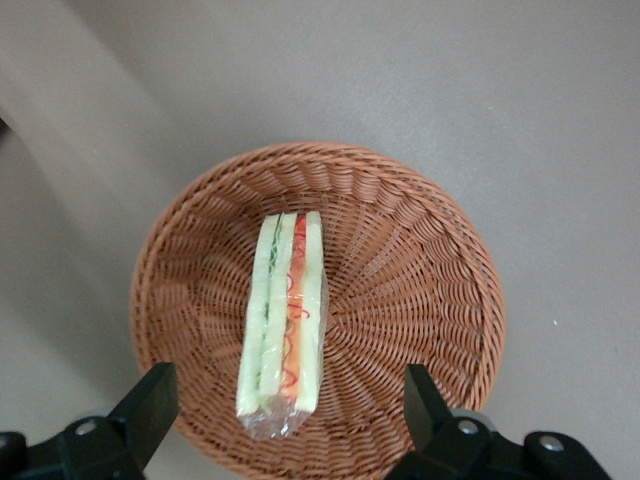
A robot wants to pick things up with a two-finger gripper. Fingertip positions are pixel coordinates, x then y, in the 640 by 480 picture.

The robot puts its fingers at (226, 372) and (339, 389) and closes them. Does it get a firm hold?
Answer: Yes

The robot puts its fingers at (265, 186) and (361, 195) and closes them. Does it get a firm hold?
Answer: No

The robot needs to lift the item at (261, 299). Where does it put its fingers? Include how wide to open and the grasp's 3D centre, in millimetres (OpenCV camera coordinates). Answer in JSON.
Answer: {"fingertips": [[233, 344], [329, 390]], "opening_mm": 71, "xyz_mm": [-27, 81, 256]}

